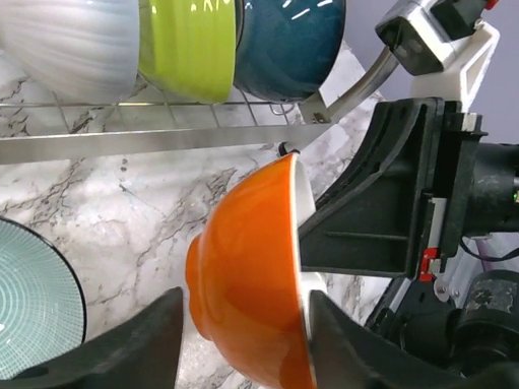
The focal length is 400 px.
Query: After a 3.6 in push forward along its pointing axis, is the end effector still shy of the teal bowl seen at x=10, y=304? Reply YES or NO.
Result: NO
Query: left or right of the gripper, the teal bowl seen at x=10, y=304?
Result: Left
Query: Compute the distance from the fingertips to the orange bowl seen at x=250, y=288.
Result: 0.3 in
